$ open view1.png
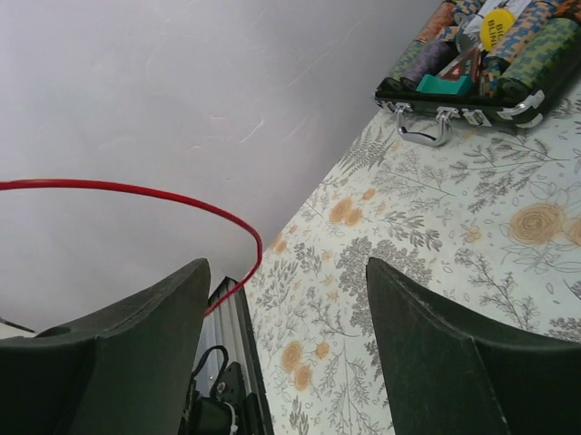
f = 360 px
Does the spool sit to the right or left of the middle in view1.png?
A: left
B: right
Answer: B: right
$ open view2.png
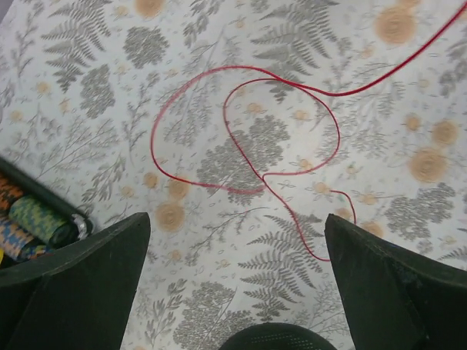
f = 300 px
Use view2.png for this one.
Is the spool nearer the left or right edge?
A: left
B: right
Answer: A: left
